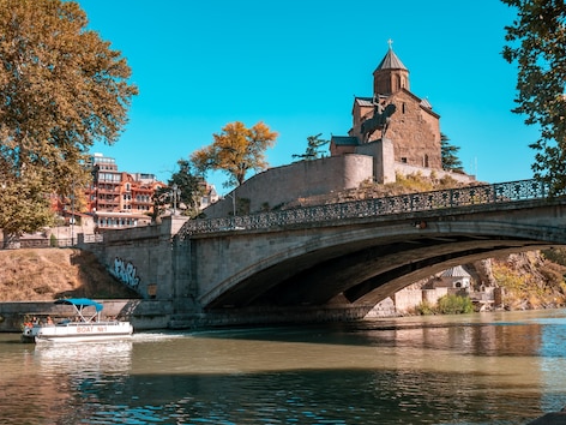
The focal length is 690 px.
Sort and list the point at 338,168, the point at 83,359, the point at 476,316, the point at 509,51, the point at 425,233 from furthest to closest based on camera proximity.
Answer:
the point at 338,168 > the point at 476,316 > the point at 425,233 > the point at 83,359 > the point at 509,51

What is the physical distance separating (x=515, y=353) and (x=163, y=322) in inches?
761

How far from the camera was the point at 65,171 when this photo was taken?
4369 centimetres

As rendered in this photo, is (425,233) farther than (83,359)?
Yes

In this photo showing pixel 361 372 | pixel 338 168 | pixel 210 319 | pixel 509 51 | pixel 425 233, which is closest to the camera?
pixel 509 51

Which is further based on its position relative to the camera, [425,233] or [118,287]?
[118,287]

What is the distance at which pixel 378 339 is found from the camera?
105 feet

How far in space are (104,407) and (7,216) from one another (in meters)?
29.5

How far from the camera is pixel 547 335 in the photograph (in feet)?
104

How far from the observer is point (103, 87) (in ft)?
150

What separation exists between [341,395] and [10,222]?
1239 inches

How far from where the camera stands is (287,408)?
14.4 metres

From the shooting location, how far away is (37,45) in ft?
137

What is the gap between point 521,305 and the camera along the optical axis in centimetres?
5979

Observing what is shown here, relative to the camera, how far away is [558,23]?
12.3 meters

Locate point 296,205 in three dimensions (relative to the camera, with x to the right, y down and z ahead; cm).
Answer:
(119, -56, 5946)

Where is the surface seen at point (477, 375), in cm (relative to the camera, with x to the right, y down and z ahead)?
(546, 455, 1921)

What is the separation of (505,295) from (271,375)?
4486 cm

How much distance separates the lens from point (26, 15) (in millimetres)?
40943

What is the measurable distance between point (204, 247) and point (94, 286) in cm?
759

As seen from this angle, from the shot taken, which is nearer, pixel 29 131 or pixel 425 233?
pixel 425 233

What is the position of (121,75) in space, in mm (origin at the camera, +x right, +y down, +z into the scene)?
(-10787, -9186, 46580)

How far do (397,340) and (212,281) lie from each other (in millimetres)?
11510
